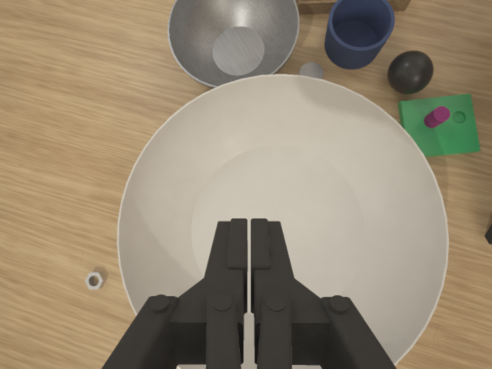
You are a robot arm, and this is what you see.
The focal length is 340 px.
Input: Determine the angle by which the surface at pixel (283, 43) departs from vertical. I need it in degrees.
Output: 41°.
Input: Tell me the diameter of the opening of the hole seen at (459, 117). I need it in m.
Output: 0.012 m.
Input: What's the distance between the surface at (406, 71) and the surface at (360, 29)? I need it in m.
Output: 0.076 m.
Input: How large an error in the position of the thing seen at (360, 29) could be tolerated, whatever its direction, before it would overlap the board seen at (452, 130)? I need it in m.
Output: 0.049 m.
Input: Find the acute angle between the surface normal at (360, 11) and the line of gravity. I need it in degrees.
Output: 88°.
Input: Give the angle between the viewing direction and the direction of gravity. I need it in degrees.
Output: 9°.
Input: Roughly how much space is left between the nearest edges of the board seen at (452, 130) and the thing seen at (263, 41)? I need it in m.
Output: 0.114 m.
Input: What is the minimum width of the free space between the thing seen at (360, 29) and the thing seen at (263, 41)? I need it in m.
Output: 0.027 m.
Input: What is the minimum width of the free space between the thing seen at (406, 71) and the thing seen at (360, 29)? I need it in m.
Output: 0.015 m.
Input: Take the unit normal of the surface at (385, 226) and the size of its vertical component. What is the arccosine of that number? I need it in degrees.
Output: 44°.
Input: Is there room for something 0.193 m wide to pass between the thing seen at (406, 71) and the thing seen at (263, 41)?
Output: No.
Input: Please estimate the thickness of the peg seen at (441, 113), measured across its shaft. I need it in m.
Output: 0.014 m.
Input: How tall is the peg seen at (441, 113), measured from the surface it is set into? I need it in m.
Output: 0.021 m.
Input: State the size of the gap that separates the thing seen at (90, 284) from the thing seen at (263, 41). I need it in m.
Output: 0.207 m.
